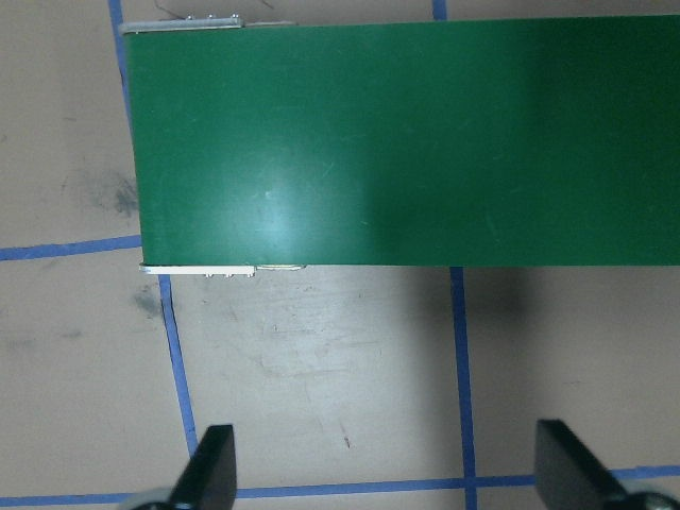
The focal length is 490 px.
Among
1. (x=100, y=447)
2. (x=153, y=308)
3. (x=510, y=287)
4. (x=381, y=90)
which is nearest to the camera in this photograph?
(x=381, y=90)

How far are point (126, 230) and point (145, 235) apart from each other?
88 mm

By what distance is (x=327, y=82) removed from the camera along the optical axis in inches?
12.28

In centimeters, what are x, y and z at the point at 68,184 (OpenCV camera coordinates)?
(-22.8, -5.8, 40.5)

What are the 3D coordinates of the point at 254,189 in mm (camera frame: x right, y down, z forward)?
(-60, -43, 325)

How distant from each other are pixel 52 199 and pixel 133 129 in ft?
0.459

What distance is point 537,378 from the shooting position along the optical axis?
407mm

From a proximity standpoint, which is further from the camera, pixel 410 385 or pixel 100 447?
pixel 100 447

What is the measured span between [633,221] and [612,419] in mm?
188

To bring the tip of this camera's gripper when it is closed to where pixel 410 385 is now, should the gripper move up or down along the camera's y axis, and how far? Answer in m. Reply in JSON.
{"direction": "down", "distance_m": 0.052}

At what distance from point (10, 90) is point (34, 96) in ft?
0.069

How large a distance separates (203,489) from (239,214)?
23.1 centimetres

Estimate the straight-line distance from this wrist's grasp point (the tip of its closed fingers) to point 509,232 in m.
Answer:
0.201

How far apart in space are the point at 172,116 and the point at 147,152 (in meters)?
0.030

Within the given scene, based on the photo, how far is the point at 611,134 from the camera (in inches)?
12.26

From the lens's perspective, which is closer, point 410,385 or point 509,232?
point 509,232

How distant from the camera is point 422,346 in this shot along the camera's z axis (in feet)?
1.340

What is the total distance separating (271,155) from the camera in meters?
0.321

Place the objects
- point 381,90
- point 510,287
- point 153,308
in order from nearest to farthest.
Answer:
point 381,90
point 510,287
point 153,308

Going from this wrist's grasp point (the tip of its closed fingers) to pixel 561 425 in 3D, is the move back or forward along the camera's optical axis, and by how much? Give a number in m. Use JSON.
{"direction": "back", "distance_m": 0.021}

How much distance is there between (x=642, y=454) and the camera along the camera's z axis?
414mm

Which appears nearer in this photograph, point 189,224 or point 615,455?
point 189,224

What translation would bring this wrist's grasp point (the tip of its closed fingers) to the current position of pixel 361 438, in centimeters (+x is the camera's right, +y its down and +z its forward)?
(0.3, 10.2, 26.7)

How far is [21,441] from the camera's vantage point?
0.453 meters

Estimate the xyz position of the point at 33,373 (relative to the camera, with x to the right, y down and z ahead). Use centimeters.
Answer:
(-27.9, 10.7, 43.9)

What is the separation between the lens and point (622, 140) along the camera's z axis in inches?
12.27

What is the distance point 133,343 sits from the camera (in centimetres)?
42.7
